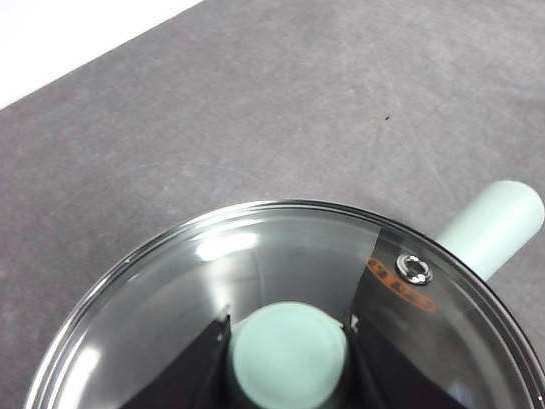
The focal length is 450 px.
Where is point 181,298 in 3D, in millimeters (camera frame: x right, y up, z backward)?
(-33, -34, -164)

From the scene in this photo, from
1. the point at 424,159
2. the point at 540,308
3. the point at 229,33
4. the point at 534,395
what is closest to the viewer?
the point at 534,395

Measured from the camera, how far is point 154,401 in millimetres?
79

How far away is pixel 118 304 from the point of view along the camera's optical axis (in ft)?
0.515

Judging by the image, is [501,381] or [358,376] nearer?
[358,376]

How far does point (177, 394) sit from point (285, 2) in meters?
0.548

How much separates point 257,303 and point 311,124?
0.929ft

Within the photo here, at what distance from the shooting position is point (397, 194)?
37.0cm

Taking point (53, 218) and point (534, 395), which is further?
point (53, 218)

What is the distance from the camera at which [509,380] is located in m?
0.138

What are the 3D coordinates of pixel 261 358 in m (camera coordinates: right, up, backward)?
(-0.002, -0.035, -0.103)

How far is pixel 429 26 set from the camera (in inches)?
20.35

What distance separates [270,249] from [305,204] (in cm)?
2.3

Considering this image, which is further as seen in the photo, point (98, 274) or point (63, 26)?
point (63, 26)

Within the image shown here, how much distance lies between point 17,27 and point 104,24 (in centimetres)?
8.9

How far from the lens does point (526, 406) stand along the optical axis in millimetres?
132

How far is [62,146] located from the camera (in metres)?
0.410

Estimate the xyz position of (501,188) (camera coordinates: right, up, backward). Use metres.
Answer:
(0.112, 0.008, -0.220)

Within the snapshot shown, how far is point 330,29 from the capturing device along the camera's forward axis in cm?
51.7

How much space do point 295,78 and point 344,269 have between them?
1.089ft

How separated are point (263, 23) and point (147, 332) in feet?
1.471

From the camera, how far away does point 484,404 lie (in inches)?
5.40

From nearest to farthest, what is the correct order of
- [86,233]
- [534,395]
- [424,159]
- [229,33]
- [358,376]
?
1. [358,376]
2. [534,395]
3. [86,233]
4. [424,159]
5. [229,33]
